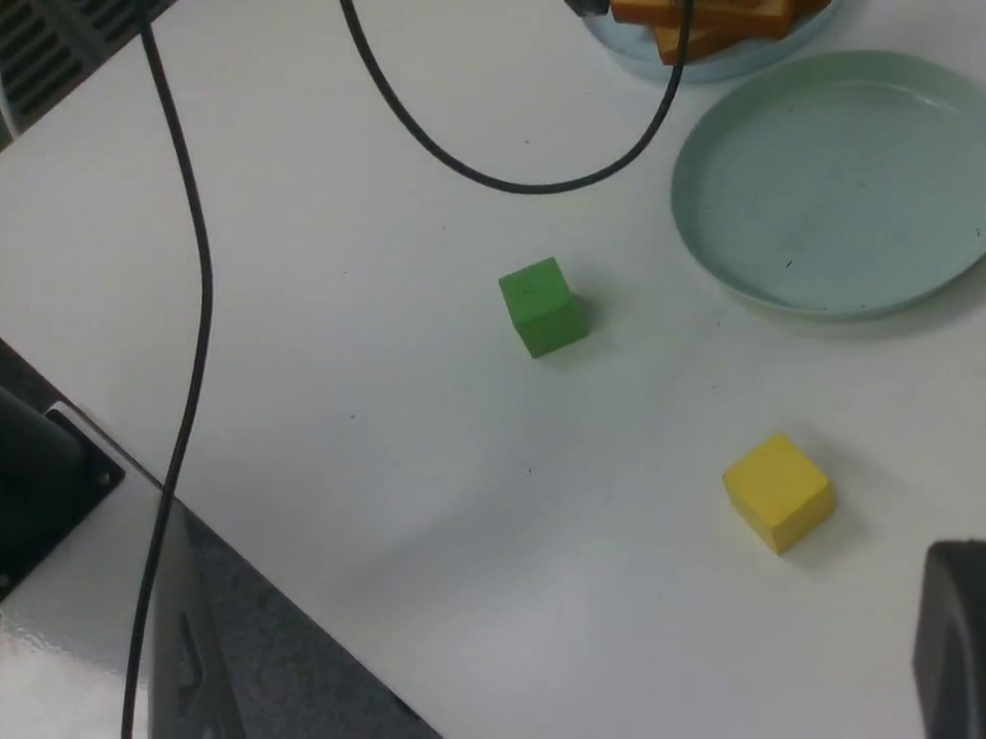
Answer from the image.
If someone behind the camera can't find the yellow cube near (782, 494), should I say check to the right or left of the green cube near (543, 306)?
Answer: right
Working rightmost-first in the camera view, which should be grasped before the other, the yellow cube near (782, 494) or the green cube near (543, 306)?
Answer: the yellow cube
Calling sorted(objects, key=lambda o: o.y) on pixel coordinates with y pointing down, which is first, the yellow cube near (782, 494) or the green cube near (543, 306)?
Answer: the green cube
